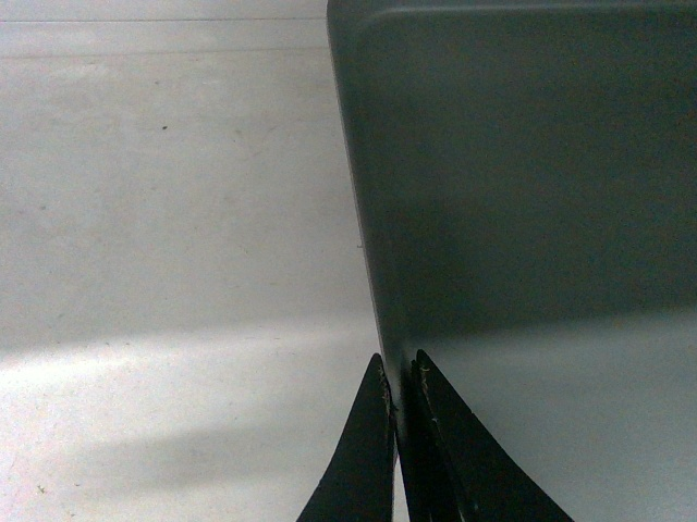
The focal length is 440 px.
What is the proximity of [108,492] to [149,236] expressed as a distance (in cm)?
11.9

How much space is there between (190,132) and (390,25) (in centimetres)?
15.3

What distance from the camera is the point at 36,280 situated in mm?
209

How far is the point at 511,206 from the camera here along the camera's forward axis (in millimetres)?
127

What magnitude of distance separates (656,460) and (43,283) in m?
0.25

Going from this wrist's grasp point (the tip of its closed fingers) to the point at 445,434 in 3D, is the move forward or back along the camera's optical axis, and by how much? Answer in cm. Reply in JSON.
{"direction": "back", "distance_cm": 2.8}

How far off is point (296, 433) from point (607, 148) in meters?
0.15

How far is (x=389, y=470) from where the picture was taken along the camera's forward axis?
65 millimetres

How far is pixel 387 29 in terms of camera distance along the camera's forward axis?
0.518 feet

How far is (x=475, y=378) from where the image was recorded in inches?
4.08

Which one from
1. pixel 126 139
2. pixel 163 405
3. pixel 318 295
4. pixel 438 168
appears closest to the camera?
pixel 438 168

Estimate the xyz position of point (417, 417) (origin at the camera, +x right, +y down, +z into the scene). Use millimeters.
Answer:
(12, 29, 85)

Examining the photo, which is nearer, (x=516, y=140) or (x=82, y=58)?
(x=516, y=140)

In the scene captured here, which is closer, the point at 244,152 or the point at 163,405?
the point at 163,405

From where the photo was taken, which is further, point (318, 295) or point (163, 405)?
point (318, 295)

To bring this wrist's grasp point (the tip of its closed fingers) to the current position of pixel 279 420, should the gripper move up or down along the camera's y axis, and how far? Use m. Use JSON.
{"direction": "down", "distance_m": 0.040}

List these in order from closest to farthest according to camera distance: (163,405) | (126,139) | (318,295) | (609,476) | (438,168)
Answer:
1. (609,476)
2. (438,168)
3. (163,405)
4. (318,295)
5. (126,139)

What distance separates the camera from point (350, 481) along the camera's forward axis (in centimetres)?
6.3

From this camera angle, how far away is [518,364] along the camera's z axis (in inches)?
4.14

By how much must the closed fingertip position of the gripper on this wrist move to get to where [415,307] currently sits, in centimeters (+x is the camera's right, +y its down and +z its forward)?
(0.7, -1.3, 1.0)

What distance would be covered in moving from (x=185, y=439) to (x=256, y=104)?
0.20 m

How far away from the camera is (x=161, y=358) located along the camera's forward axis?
0.19 m

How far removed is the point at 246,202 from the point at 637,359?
0.19 m

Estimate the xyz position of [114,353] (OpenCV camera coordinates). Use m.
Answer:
(-0.104, 0.038, 0.191)

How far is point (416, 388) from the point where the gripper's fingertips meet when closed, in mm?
15

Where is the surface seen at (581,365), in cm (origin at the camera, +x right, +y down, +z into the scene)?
(5.6, 2.4, 10.8)

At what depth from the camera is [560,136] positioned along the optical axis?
5.51 inches
